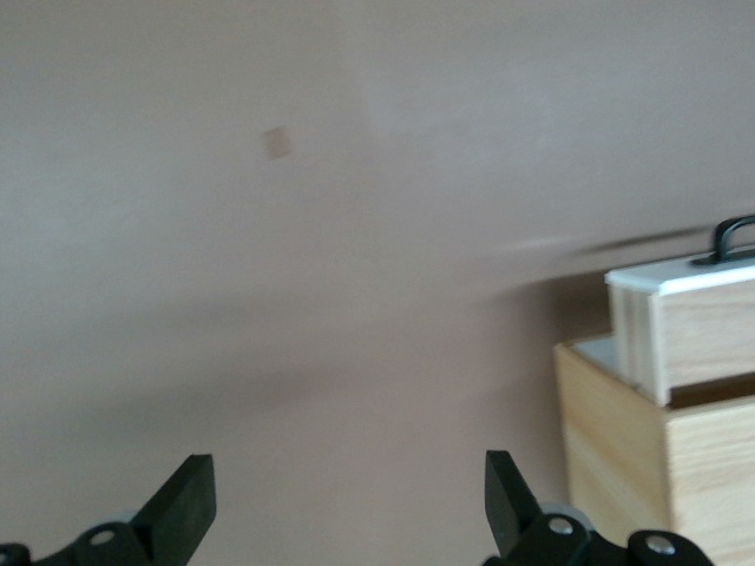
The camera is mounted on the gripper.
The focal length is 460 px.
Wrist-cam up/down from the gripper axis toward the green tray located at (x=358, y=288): no green tray in view
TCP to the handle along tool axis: 22 cm
